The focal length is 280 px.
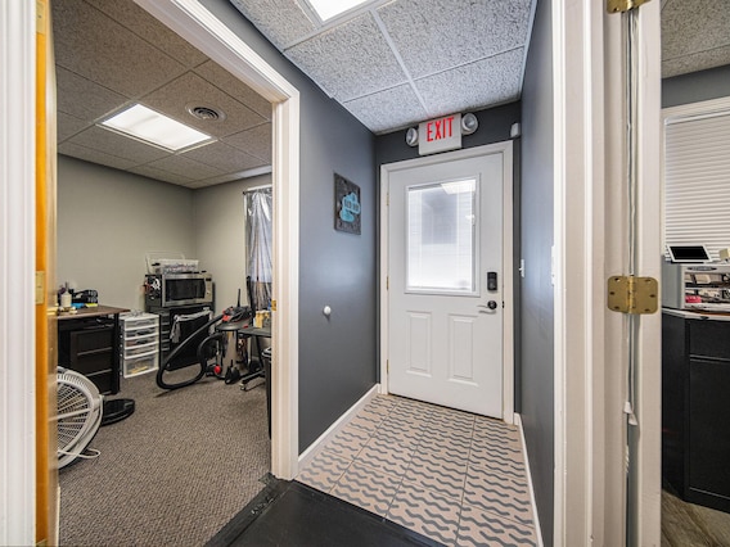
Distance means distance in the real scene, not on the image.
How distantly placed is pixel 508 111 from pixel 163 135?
317cm

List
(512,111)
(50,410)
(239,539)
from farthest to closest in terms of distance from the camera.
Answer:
(512,111) → (239,539) → (50,410)

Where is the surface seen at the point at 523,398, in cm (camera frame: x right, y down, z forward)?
(112, 90, 207)

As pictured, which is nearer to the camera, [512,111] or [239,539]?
[239,539]

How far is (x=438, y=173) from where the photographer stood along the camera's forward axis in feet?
8.32

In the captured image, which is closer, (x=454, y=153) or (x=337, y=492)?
(x=337, y=492)

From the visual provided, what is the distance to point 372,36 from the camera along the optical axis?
5.14ft

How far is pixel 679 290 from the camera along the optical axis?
5.47 feet

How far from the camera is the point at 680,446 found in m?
1.61

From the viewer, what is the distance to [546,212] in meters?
1.18

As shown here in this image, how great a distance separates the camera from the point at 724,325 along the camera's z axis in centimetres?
152

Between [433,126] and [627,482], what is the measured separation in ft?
8.14

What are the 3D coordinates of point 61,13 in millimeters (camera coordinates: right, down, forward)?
(-1519, -1295, 1311)

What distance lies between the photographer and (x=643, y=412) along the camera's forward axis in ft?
2.59

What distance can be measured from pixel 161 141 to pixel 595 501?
3.93 m

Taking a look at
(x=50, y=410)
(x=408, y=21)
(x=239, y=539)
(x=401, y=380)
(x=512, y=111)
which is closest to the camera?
(x=50, y=410)

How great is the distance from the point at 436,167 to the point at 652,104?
1.83 meters

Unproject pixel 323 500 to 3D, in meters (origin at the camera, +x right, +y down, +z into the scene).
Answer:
(-0.23, 1.23, 1.50)

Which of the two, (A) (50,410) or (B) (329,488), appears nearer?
(A) (50,410)

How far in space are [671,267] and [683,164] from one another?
2.64 feet

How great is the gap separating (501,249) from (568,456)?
1.72 m

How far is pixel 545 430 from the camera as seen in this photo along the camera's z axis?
1.21m

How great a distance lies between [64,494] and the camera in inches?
57.3
